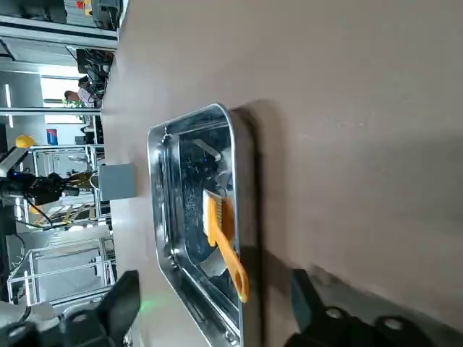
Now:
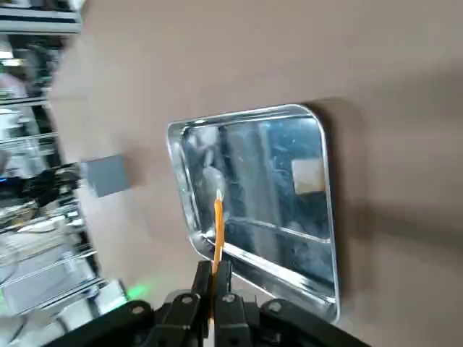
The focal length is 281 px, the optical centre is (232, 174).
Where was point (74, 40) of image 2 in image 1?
[116, 56]
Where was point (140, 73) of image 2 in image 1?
[146, 83]
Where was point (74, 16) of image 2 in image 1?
[114, 34]
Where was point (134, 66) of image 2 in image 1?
[143, 77]
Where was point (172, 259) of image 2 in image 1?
[155, 276]
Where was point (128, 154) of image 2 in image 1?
[136, 163]
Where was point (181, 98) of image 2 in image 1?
[166, 107]
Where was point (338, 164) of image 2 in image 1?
[264, 182]
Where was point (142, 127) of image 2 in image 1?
[144, 137]
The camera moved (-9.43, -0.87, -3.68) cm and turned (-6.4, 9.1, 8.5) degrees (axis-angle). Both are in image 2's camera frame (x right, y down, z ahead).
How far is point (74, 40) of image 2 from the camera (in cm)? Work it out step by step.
Same point in image 1: (116, 56)
Lens distortion: small
Corrected for the turn = (116, 56) rotated by (6.4, -9.1, -8.5) degrees = (29, 29)
Shift in x = 29 - 74 = -45 px
Pixels from centre = 29 - 232 = -203 px
Depth = (focal length × move right - pixels from centre × move ahead) / shift = (281 × (-9.43) - (-203) × (-3.68)) / (-45) = (-2649.83 - 747.04) / (-45) = -3396.87 / (-45) = 75.5 cm
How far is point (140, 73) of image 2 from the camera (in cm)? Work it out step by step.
Same point in image 1: (146, 83)
Lens distortion: small
Corrected for the turn = (146, 83) rotated by (6.4, -9.1, -8.5) degrees = (72, 58)
Shift in x = 72 - 140 = -68 px
Pixels from centre = 72 - 232 = -160 px
Depth = (focal length × move right - pixels from centre × move ahead) / shift = (281 × (-9.43) - (-160) × (-3.68)) / (-68) = (-2649.83 - 588.8) / (-68) = -3238.63 / (-68) = 47.6 cm
